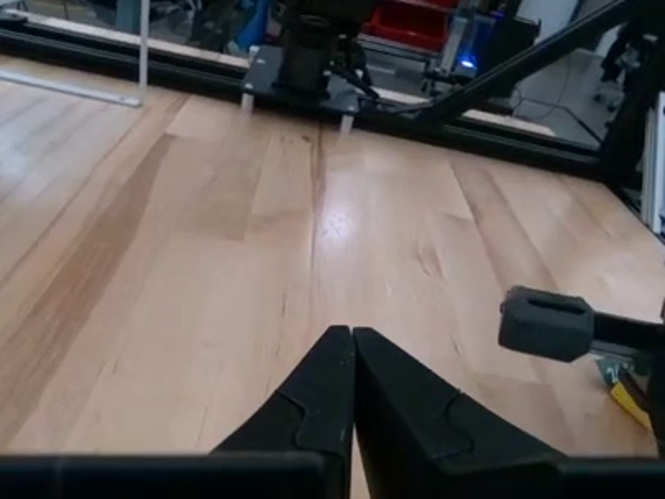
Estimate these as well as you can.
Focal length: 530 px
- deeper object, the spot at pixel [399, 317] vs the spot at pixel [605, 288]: The spot at pixel [605, 288]
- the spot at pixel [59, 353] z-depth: 24 centimeters
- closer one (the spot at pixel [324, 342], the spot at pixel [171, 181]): The spot at pixel [324, 342]
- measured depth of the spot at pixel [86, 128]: 44 centimeters
